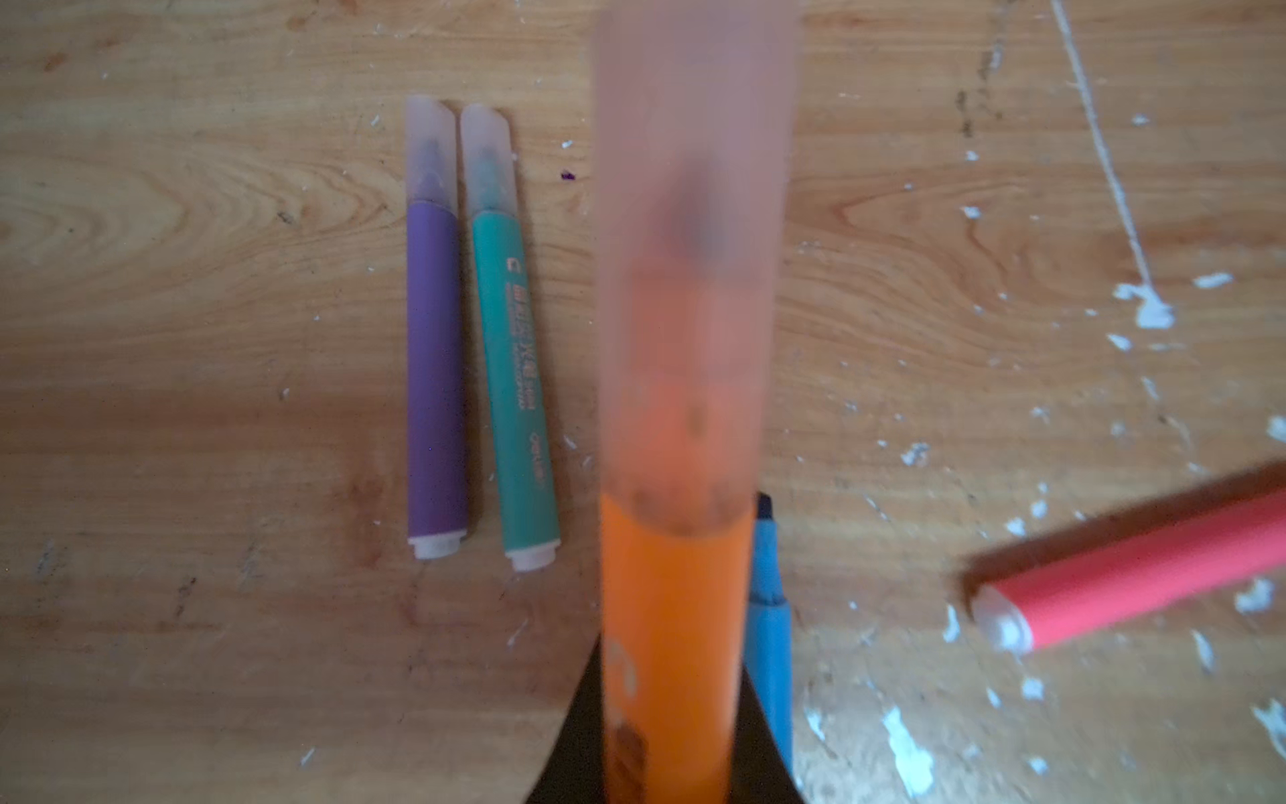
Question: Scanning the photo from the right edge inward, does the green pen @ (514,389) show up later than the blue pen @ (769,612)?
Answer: yes

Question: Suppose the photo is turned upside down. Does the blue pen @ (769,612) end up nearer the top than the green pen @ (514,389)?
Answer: yes

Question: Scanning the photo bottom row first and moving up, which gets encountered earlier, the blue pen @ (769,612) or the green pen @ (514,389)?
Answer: the blue pen

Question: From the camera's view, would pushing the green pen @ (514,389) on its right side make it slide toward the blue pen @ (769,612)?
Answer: no

